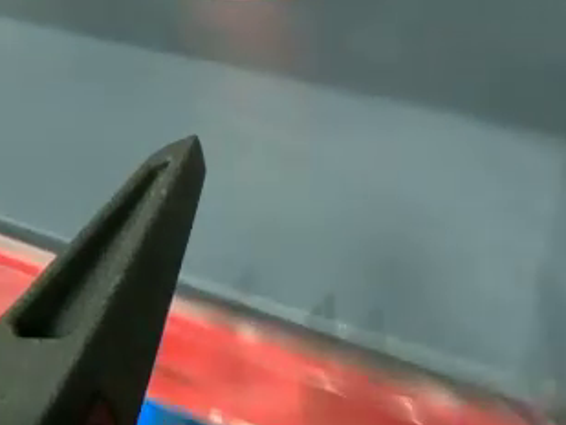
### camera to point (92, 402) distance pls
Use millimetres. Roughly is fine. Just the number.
82

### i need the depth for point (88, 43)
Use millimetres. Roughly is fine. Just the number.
364

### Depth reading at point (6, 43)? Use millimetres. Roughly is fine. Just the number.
374

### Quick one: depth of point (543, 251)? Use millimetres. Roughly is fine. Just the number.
221

